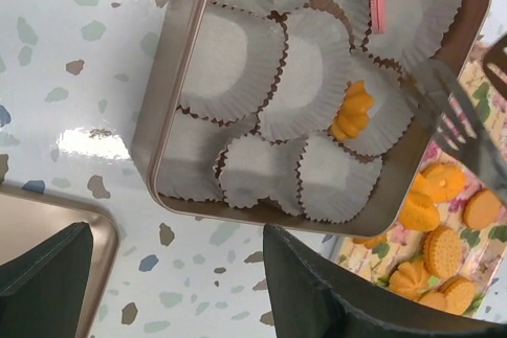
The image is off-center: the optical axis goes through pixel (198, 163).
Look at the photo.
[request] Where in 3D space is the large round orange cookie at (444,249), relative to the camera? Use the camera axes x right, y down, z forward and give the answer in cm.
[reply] (22.7, 7.9, 37.3)
